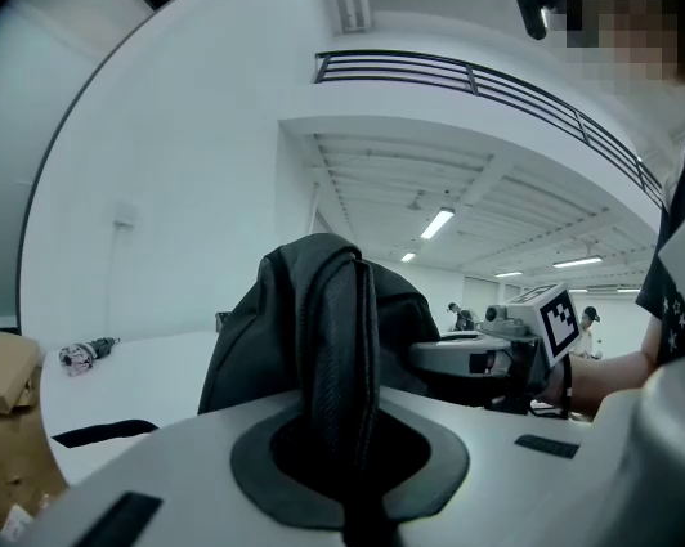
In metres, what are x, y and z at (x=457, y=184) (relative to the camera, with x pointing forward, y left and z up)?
(2.216, -1.470, 1.169)

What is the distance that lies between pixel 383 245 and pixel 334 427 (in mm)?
5218

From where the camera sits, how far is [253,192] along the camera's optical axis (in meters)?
1.300

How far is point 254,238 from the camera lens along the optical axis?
1.416m

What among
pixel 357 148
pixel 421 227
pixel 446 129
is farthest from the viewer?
pixel 421 227

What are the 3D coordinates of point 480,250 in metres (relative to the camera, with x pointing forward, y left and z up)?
(4.169, -3.347, 0.623)

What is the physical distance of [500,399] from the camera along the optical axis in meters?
0.152

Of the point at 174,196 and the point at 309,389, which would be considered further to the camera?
the point at 174,196

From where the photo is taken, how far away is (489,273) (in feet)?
16.442

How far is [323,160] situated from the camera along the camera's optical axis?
233.5cm

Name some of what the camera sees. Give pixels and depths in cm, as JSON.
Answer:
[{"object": "black strap", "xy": [336, 340], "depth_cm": 8.1}]

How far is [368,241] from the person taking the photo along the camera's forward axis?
16.927ft

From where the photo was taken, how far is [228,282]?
1176 mm

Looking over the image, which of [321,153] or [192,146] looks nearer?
[192,146]

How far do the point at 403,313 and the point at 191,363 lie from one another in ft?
2.390

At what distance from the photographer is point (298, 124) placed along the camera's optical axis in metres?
1.437

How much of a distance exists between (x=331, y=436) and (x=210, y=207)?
1225mm

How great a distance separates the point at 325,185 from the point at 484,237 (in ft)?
10.731
